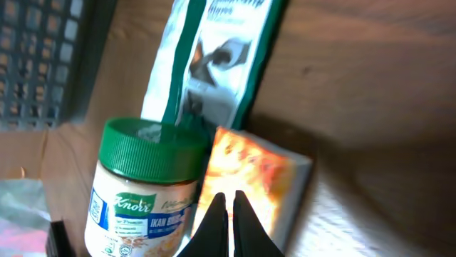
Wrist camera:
Is the grey basket at 51,28 positioned on the right or on the left of the Knorr jar at 147,171, as seen in the image?

left

If the gripper moves 40 centimetres forward, will its fingertips undershoot the grey basket at 51,28?

no

The Knorr jar at 147,171 won't move. To reach it, does the grey basket at 51,28 go up or down in the image?

down

